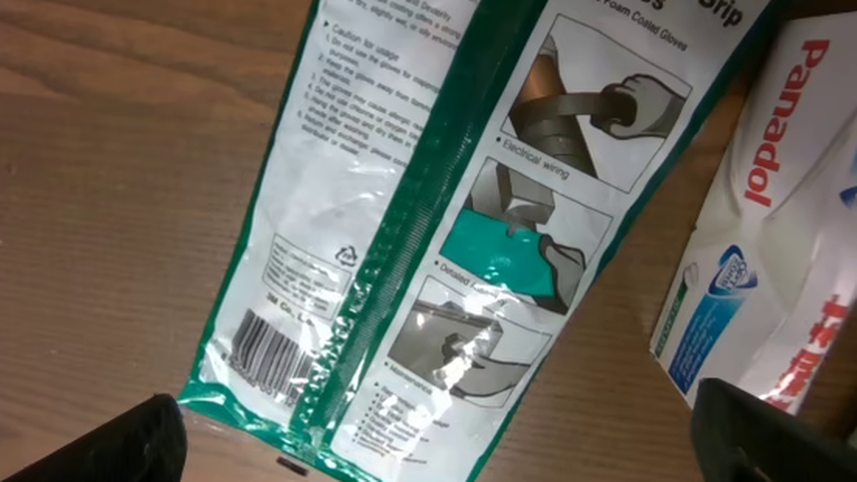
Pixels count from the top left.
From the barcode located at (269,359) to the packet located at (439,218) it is 3.8 inches.
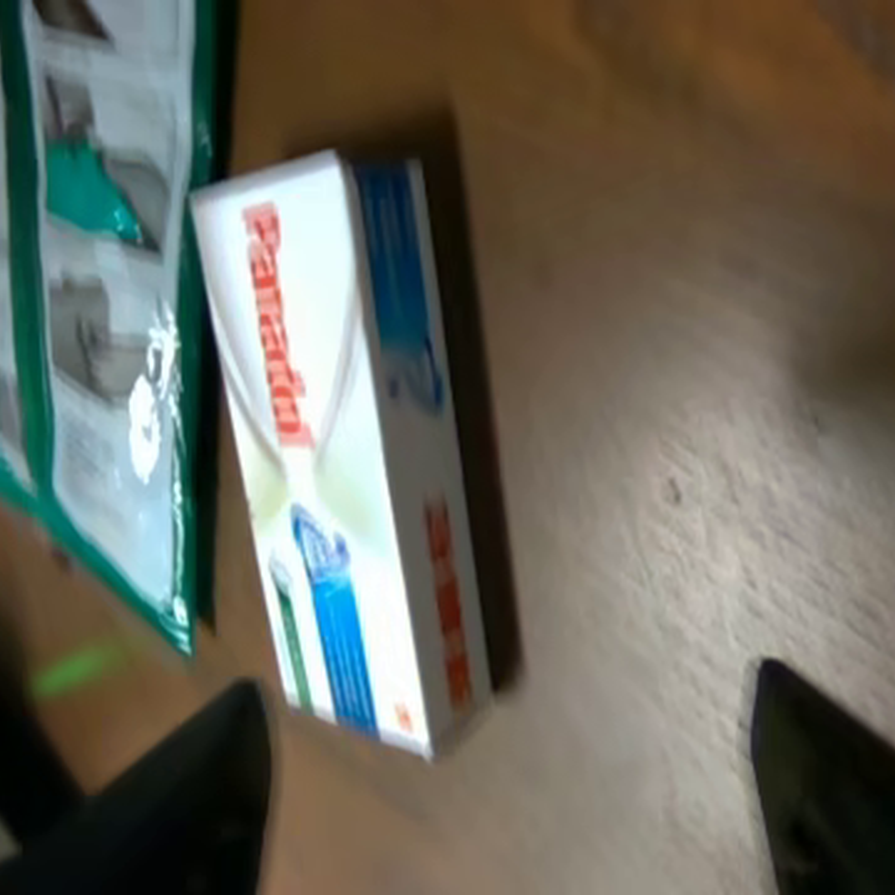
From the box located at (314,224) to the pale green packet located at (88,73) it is 3.8 inches.
